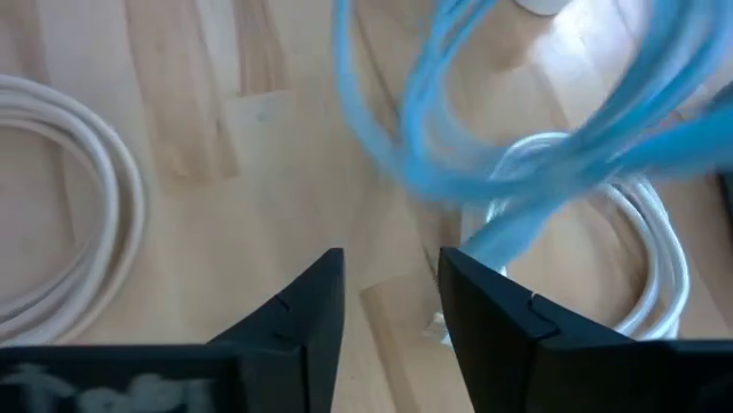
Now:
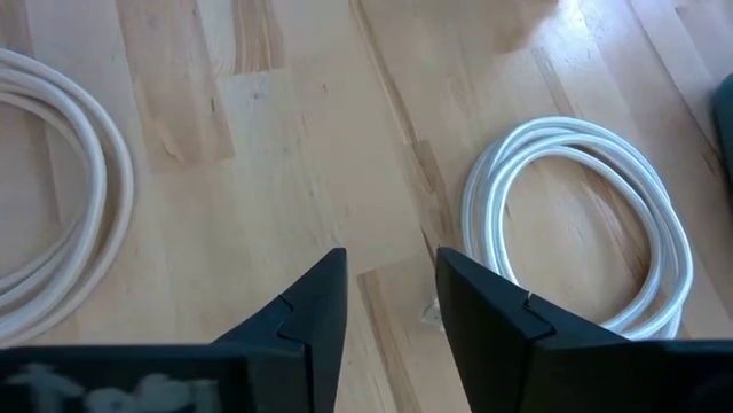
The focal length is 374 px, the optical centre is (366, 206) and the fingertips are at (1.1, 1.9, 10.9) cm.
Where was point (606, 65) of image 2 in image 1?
[602, 81]
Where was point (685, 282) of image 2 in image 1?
[681, 295]
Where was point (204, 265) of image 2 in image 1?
[211, 281]
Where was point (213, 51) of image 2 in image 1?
[219, 74]
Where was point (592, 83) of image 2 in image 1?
[588, 98]
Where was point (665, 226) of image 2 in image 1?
[662, 240]
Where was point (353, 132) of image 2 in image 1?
[353, 151]
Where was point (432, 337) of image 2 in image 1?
[434, 349]
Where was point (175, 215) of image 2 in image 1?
[184, 233]
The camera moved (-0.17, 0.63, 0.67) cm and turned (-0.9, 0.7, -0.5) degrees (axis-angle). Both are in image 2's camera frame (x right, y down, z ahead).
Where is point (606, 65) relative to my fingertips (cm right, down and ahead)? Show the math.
Match in image 1: (602, 81)
Lens distortion: small
With the camera's turn undone = (602, 81) rotated by (0.9, -0.7, 0.5) degrees = (598, 77)
Shift in y = 77 - 65 = 12 px
Pixels from centre = 77 - 206 = -129 px
Depth = (focal length * move down - pixels from centre * move ahead) / shift = (374 * 0.63 - (-129) * 0.67) / 12 = (235.62 - (-86.43)) / 12 = 322.05 / 12 = 26.8 cm
Right of the camera: about 17.5 cm
Down from the camera: about -10.2 cm
From the fingertips = (right, down, depth) - fingertips = (17.5, -10.2, 26.8) - (1.1, 1.9, 10.9) = (16.4, -12.1, 15.9) cm
Is that point where the fingertips would close? no
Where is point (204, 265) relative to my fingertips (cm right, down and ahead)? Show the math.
Match in image 1: (211, 281)
Lens distortion: small
With the camera's turn undone = (211, 281) rotated by (0.9, -0.7, 0.5) degrees = (205, 274)
Shift in y = 274 - 265 = 9 px, too small to triangulate
Depth: about 18.6 cm
Right of the camera = (x - centre x) * depth / focal length = (204 - 366) * 18.6 / 374 = -8.1 cm
Down from the camera = (y - centre y) * depth / focal length = (265 - 206) * 18.6 / 374 = 2.9 cm
From the fingertips = (right, down, depth) - fingertips = (-8.1, 2.9, 18.6) - (1.1, 1.9, 10.9) = (-9.2, 1.0, 7.7) cm
Is that point where the fingertips would close? no
